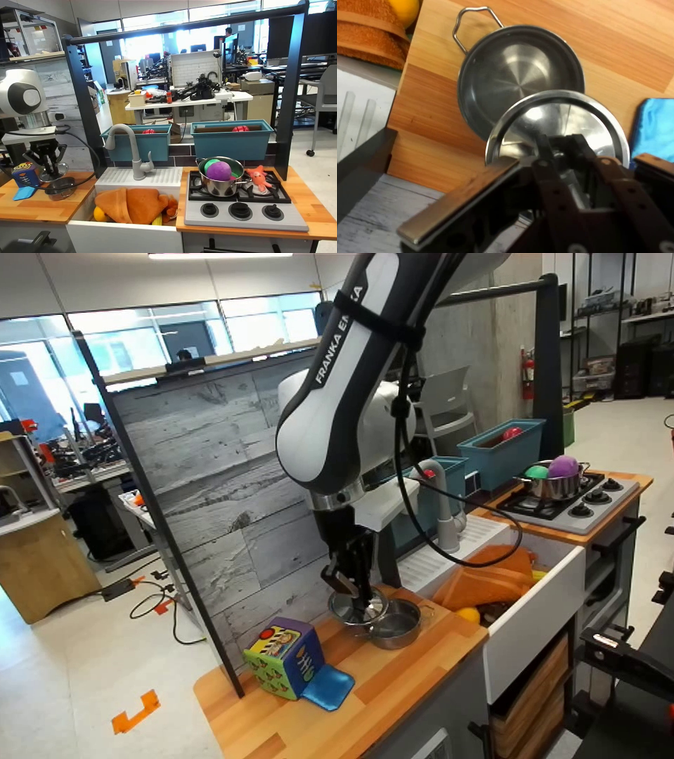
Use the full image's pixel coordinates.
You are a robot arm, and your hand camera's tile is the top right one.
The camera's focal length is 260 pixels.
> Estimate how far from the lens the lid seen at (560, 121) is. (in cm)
17.8
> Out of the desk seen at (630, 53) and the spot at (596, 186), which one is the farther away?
desk seen at (630, 53)
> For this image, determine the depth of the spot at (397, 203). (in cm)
23.3
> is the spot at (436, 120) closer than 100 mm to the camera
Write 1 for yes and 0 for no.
0
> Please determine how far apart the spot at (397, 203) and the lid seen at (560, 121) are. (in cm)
16.1
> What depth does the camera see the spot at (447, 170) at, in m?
0.263
